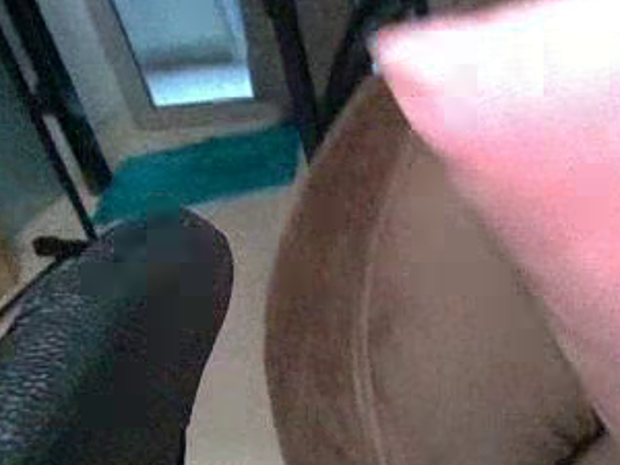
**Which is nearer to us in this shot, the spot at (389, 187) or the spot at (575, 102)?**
The spot at (575, 102)

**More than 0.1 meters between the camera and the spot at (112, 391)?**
Nope

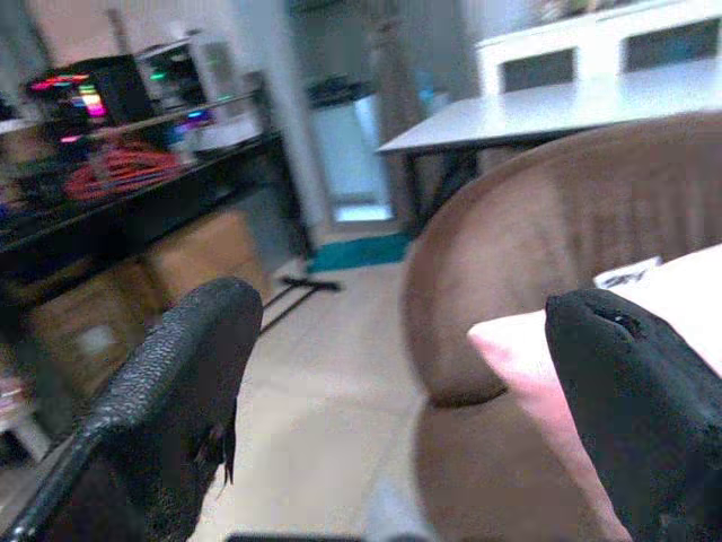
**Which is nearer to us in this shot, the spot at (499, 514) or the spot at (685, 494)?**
The spot at (685, 494)

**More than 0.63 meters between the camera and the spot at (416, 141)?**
Yep

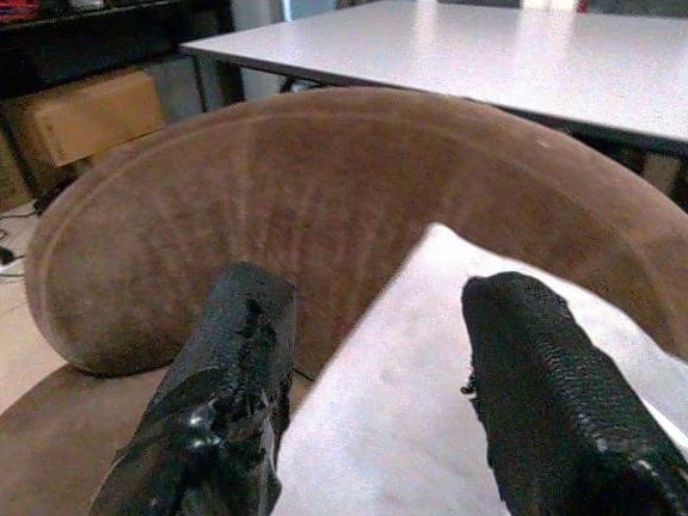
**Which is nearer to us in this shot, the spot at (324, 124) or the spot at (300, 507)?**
The spot at (300, 507)

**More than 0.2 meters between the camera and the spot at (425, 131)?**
Yep

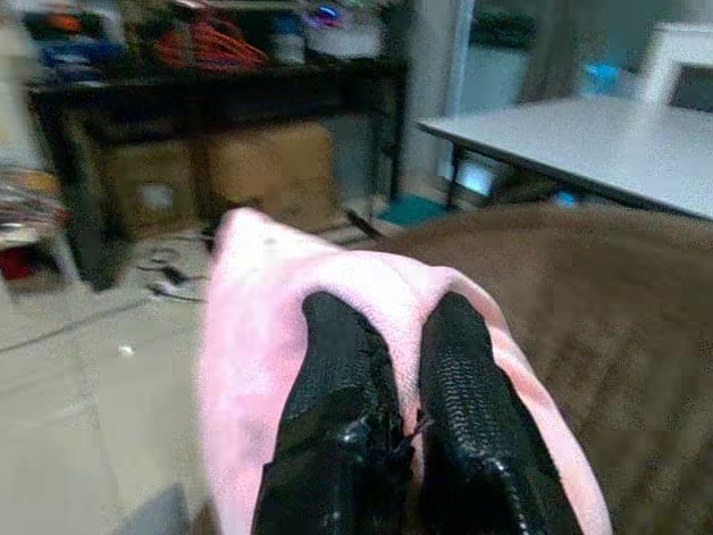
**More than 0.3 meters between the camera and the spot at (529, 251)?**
Yep

